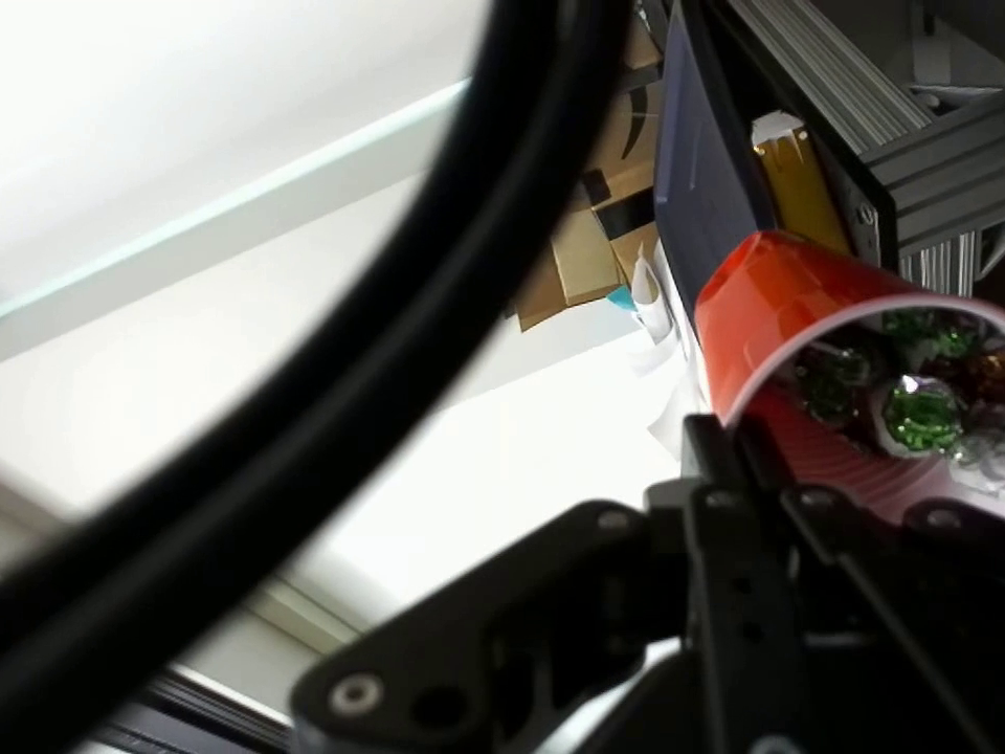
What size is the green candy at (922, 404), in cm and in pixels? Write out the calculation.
Real size ≈ 1.7 cm
Edge pixels: (922, 377), (922, 451)
Size in the image = 451 - 377 = 74 px
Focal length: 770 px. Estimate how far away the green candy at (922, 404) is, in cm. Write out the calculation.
Depth = focal length × real size / size in the image = 770 × 1.7 / 74 = 17.7 cm
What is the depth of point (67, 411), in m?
1.773
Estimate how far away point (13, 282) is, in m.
1.700
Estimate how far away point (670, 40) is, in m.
0.790
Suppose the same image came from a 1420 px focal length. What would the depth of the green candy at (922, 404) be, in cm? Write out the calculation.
Depth = focal length × real size / size in the image = 1420 × 1.7 / 74 = 32.6 cm
